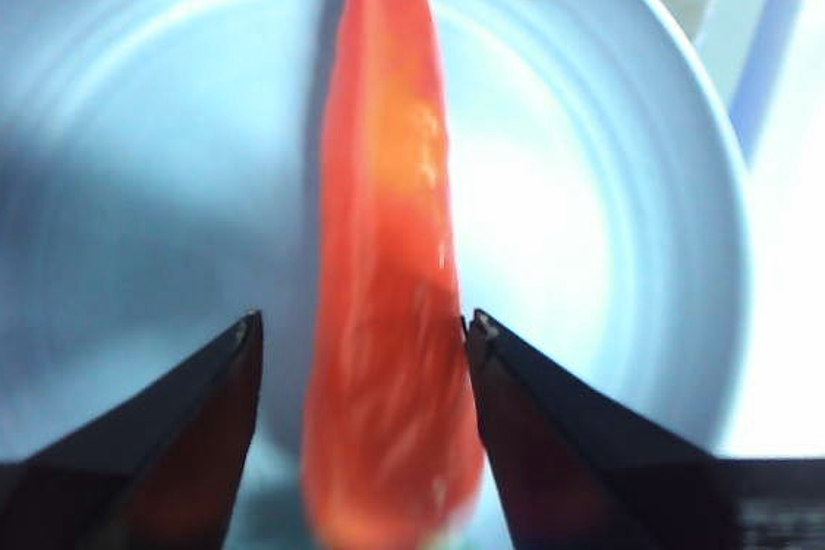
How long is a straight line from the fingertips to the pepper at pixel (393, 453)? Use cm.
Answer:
~2.9 centimeters.
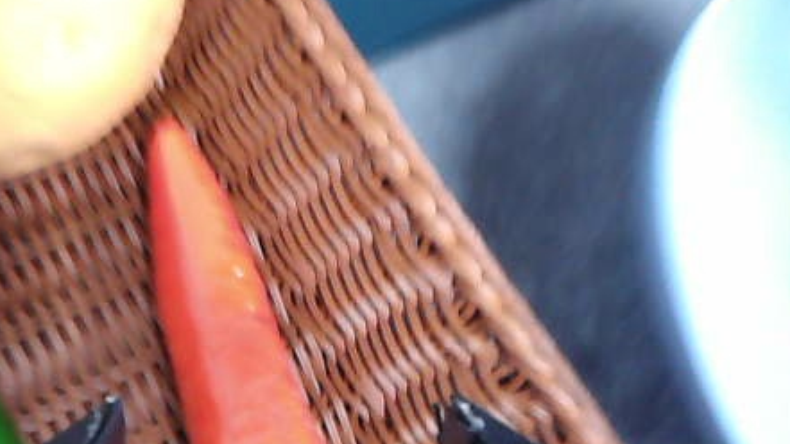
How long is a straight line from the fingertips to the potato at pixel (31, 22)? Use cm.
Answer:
~12.7 centimeters.
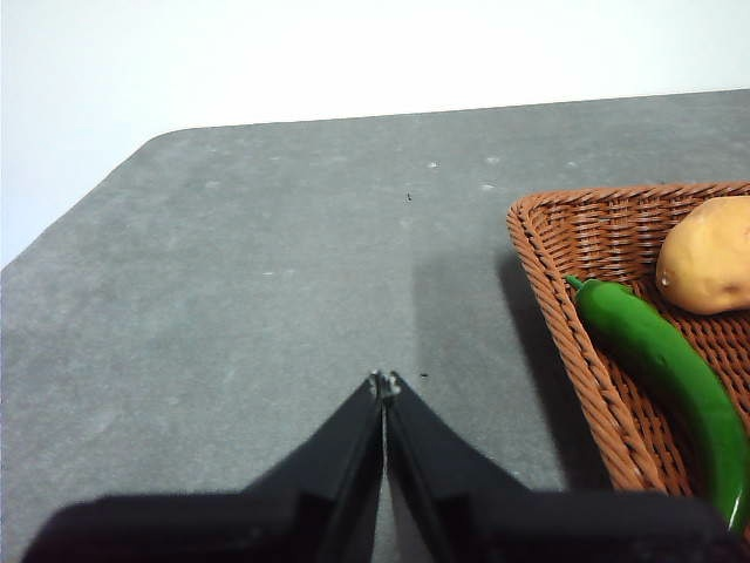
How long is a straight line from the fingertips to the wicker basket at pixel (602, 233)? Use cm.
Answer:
~26.6 centimeters.
